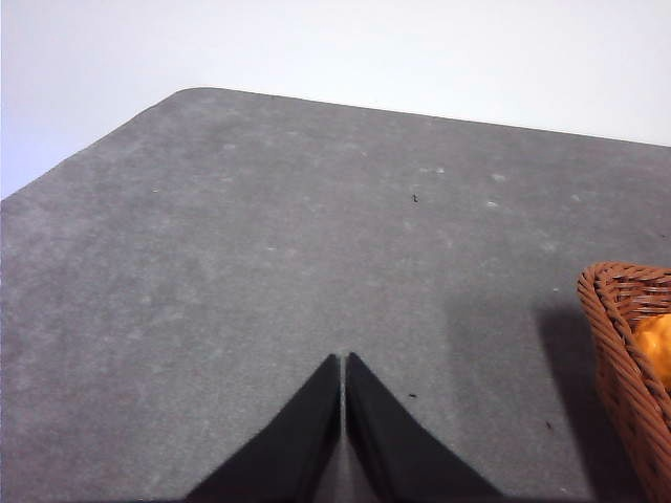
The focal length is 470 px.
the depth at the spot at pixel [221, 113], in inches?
Roughly 25.4in.

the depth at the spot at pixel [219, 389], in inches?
Roughly 10.2in.

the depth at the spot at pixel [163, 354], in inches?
Roughly 10.9in.

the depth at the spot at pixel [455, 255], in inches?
Roughly 15.8in.

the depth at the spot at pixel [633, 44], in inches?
Roughly 25.3in.

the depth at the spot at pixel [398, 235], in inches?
Roughly 16.5in.

